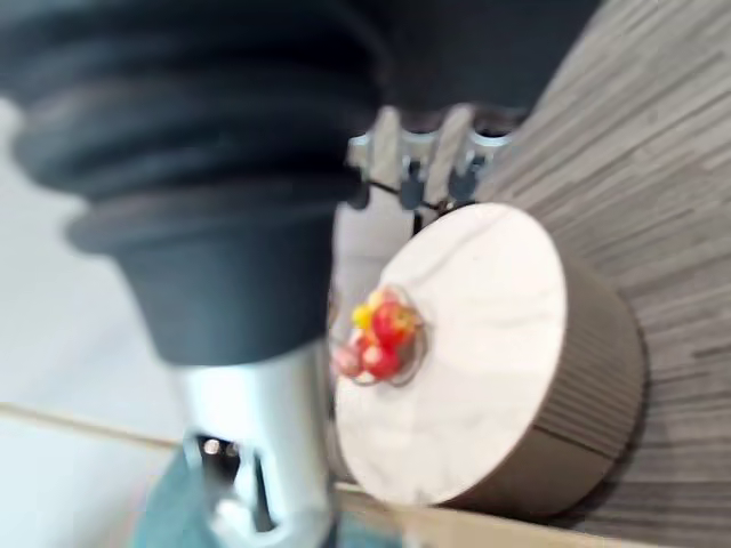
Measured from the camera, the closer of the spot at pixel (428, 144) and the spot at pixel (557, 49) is the spot at pixel (557, 49).
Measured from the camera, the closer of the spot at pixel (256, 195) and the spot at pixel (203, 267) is the spot at pixel (256, 195).
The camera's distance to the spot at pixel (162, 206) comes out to 6.0 cm.
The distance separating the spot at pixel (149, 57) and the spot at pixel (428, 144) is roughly 6.9 cm.
